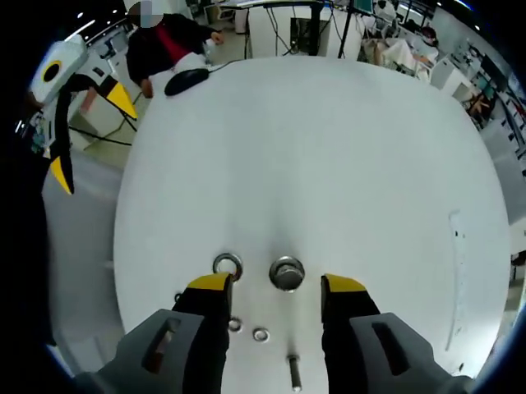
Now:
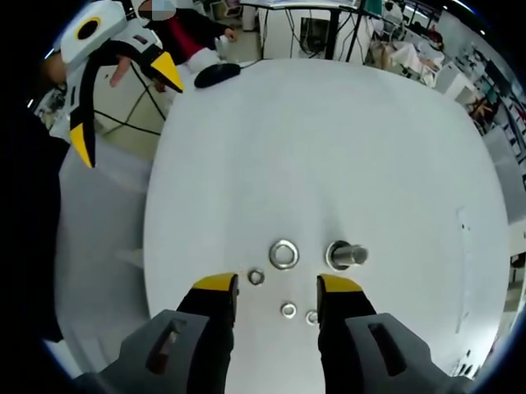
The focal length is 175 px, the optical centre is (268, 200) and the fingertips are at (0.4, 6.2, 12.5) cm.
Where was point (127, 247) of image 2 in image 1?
[102, 254]
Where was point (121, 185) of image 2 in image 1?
[94, 195]
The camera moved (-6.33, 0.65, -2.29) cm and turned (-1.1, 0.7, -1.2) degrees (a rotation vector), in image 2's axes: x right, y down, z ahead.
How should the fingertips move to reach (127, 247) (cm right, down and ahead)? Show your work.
In image 1: (102, 254)
Lens distortion: too large to triangulate
Depth by eye ≈ 19.9 cm
Right of the camera ≈ -21.9 cm
Down from the camera ≈ 7.3 cm
Offset = (right, down, depth) − fingertips = (-21.9, 7.3, 19.9) − (0.4, 6.2, 12.5) = (-22.3, 1.1, 7.4) cm
Between the fingers? no
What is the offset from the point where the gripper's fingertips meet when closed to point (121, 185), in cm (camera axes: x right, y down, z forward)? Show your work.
In image 1: (94, 195)
Lens distortion: too large to triangulate
Depth by eye ≈ 20.1 cm
Right of the camera ≈ -23.2 cm
Down from the camera ≈ -2.4 cm
Offset = (right, down, depth) − fingertips = (-23.2, -2.4, 20.1) − (0.4, 6.2, 12.5) = (-23.6, -8.6, 7.6) cm
Between the fingers? no
